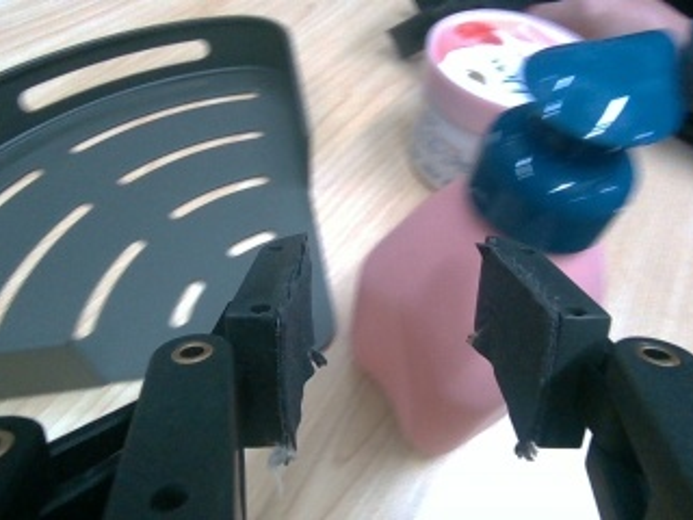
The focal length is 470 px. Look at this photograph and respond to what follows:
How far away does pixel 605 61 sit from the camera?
102 mm

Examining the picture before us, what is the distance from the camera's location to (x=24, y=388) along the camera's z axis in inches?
7.35

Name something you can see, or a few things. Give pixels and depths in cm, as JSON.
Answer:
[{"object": "pink bottle", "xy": [425, 358], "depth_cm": 15.2}]

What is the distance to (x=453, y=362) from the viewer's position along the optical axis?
0.450ft

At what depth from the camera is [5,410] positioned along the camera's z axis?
0.620ft

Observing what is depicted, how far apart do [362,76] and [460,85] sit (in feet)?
0.46

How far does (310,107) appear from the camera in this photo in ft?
1.05

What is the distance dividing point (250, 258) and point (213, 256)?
19mm

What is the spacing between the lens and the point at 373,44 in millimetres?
374

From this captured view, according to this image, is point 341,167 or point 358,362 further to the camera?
point 341,167

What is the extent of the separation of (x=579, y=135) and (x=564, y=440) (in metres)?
0.06

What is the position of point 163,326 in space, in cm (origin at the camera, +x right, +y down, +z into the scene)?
(-8.3, 3.0, 21.4)

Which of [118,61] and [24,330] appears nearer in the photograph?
[24,330]

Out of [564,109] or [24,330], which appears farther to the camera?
[24,330]

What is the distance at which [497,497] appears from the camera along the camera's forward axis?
18.5 cm

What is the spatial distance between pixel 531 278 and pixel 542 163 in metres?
0.04

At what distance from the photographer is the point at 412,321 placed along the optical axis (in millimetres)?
150

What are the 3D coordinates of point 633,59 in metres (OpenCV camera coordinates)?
(0.063, -0.044, 0.101)
